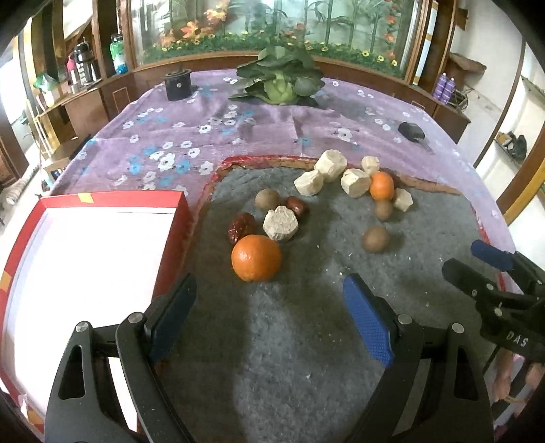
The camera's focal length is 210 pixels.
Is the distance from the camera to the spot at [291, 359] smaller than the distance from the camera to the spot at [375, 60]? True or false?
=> True.
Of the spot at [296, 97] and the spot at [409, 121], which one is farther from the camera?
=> The spot at [409, 121].
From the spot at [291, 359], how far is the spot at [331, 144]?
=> 25.3 cm.
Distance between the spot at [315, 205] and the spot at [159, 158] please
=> 20.5 cm.
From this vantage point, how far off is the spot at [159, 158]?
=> 24.0 cm.
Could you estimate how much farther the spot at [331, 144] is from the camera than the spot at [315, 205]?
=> 6.6 cm.
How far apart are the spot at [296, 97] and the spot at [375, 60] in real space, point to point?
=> 115.8 cm.
